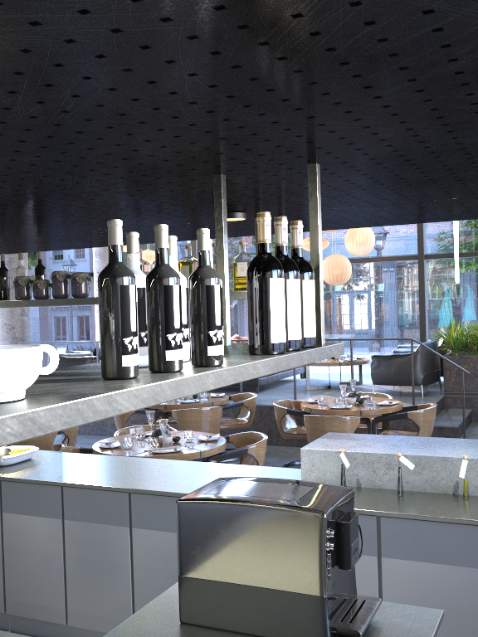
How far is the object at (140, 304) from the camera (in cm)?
167.6
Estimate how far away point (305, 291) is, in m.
2.143
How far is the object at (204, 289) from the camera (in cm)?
163.3
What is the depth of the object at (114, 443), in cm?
593.3
